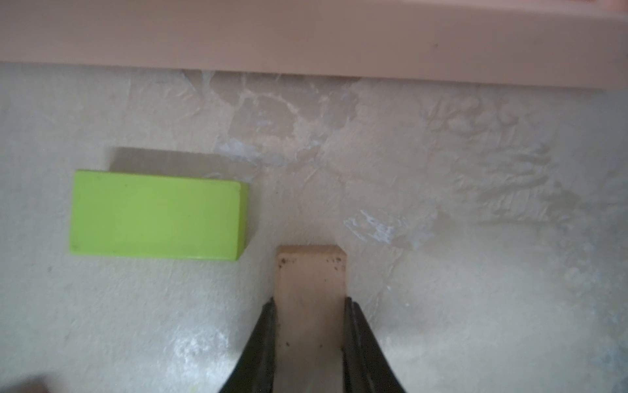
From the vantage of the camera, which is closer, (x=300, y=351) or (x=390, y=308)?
(x=300, y=351)

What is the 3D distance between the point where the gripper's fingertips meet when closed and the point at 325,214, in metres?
0.044

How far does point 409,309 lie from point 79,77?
7.10 inches

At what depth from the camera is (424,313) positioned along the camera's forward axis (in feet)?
0.365

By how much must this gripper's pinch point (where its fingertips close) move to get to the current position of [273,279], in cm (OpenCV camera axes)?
(-1.8, -1.4, 0.7)

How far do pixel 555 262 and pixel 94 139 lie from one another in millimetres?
233

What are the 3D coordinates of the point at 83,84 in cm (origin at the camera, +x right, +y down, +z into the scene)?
(-9.8, -4.4, 9.5)

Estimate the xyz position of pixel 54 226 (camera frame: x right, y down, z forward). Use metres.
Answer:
(-0.110, 0.013, 0.094)

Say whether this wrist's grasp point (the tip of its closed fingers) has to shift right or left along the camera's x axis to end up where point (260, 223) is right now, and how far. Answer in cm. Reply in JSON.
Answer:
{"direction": "left", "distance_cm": 2.4}

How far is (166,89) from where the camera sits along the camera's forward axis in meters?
0.098

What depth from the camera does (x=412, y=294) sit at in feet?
0.363

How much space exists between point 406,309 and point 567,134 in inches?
4.82

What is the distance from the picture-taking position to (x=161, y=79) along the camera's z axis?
97 mm

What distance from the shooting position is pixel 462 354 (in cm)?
11.3

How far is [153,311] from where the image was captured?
0.317 ft

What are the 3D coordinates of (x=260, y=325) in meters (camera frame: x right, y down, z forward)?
(-0.018, 0.043, 0.079)

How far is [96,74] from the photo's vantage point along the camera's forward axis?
9.5cm

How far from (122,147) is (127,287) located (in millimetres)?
57

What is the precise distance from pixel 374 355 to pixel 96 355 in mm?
118

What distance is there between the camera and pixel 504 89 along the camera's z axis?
0.373 feet

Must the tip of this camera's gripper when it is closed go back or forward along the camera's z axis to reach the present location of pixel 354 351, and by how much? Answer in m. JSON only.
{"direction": "back", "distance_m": 0.025}

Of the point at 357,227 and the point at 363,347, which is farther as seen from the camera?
the point at 357,227

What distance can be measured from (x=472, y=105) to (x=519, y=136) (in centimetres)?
3.0

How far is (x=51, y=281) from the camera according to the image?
0.094 metres
